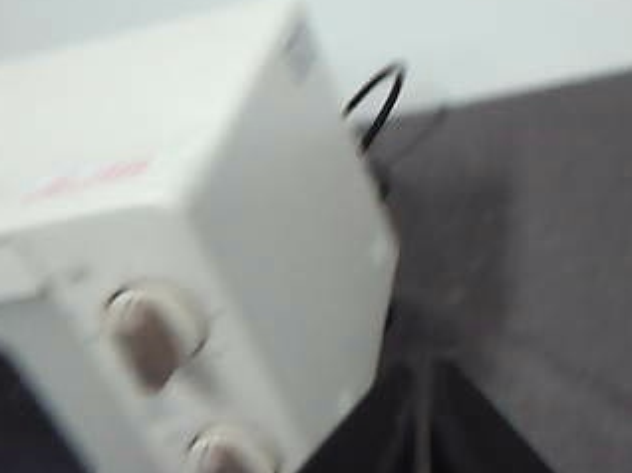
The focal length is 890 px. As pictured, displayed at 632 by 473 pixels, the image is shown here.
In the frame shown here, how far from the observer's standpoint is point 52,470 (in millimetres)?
406

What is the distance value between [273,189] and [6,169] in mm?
105

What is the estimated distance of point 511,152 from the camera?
0.671 meters

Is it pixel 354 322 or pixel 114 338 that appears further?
pixel 354 322

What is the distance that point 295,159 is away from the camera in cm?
41.1

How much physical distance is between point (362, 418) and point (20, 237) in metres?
0.249

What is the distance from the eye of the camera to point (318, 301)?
410 mm

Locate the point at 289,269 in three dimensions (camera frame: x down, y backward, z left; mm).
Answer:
(14, -382, 11)

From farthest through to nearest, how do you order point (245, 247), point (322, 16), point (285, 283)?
1. point (322, 16)
2. point (285, 283)
3. point (245, 247)

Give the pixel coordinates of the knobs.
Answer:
[154, 332]

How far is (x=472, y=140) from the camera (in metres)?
0.707

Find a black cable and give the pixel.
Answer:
[384,110]

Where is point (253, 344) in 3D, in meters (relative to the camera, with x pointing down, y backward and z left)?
(0.040, -0.340, 0.023)

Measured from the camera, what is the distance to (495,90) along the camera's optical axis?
29.46 inches

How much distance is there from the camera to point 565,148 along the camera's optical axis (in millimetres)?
650

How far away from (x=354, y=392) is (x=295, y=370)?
0.073m

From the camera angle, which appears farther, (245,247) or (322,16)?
(322,16)

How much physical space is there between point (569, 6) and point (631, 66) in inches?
2.97

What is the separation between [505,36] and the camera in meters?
0.718
